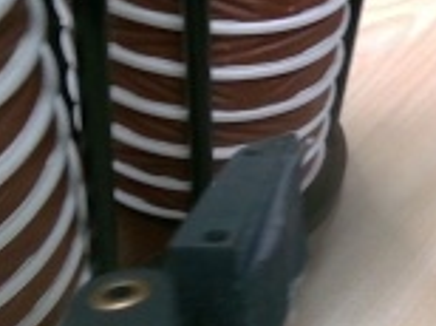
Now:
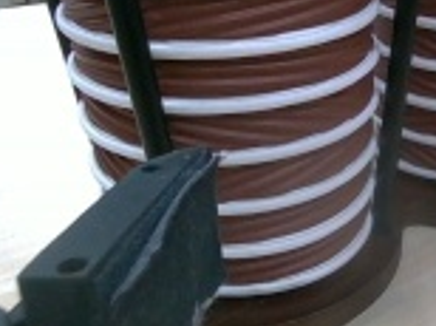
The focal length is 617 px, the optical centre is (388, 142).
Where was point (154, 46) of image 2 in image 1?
out of view
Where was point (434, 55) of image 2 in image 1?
[157, 97]
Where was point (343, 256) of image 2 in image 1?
out of view
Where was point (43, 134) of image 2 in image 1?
out of view
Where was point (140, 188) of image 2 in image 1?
on the gripper
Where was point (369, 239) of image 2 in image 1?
out of view
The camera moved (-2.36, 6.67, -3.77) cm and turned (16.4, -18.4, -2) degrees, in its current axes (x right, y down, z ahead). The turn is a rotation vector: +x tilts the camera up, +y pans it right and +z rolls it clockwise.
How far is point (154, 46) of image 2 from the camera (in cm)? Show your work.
Match in image 1: out of view, so can't triangulate
Depth by eye ~ 13.7 cm
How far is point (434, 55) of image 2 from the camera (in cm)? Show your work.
Match in image 1: (157, 97)
Lens distortion: small
Corrected for the turn = (157, 97) rotated by (-16.4, 18.4, 2) degrees = (363, 270)
Parallax in y = 270 - 55 = 215 px
Pixels from centre = 270 - 142 = 128 px
Depth = (focal length * move down - pixels from centre * move ahead) / parallax = (617 * 6.67 - 128 * (-3.77)) / 215 = (4115.39 - (-482.56)) / 215 = 4597.95 / 215 = 21.4 cm
